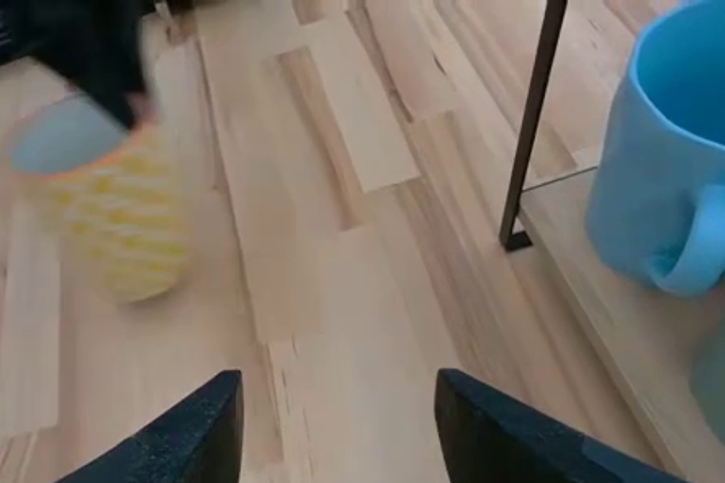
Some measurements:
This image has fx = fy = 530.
Q1. If I exchange the positions of the light blue ceramic mug at pixel (709,180) and the yellow-dotted mug at pixel (97,171), which way does the light blue ceramic mug at pixel (709,180) travel in this photo, right or left?
A1. Left.

Q2. Someone directly behind the camera, looking where it looks, wants to face the handle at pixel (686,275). Should they turn left or right?
A2. Right.

Q3. From the camera's view, does the handle add to the count of things on the gripper's left side?
A3. No.

Q4. Is the yellow-dotted mug at pixel (97,171) the wrong answer to 'which is more to the right in this image, the yellow-dotted mug at pixel (97,171) or the light blue ceramic mug at pixel (709,180)?'
A4. Yes.

